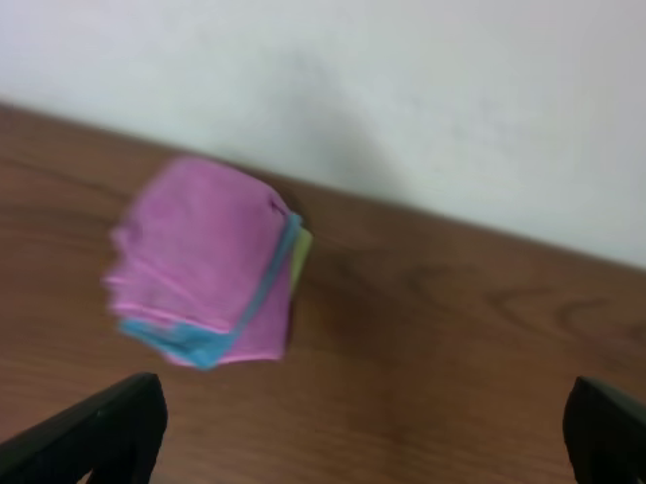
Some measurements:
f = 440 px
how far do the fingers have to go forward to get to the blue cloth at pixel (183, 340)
23.3cm
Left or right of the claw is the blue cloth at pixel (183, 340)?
left
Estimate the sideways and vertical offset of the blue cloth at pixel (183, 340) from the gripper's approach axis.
15.5cm to the left, 17.2cm down
